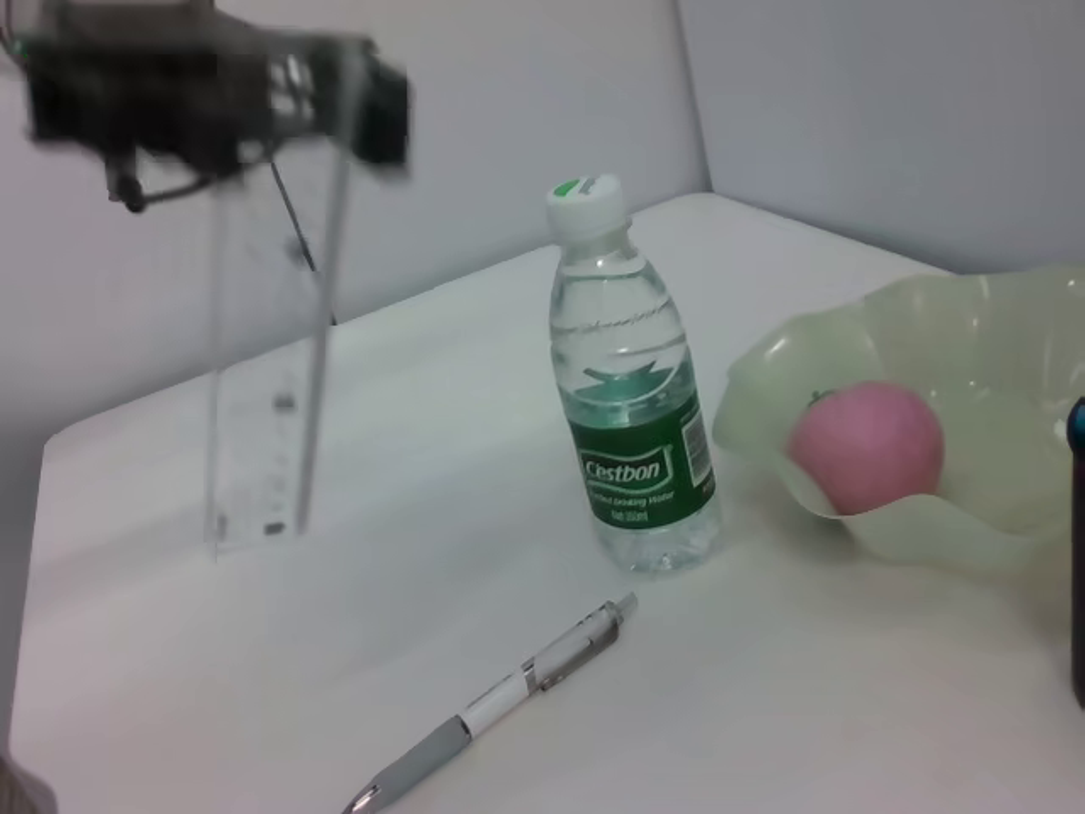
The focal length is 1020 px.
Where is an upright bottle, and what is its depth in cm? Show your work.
Location: (633, 382)
Opposite edges: (576, 180), (674, 570)
Size in the image = √((674 - 576)² + (570 - 180)²) = 402 px
Actual size ≈ 17.8 cm
Depth = focal length · actual size / size in the image = 1020 · 17.8 / 402 = 45.2 cm
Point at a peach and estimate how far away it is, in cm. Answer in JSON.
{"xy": [863, 446], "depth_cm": 43.4}
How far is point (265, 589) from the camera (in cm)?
54.1
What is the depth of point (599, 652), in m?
0.434
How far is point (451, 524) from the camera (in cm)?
55.0
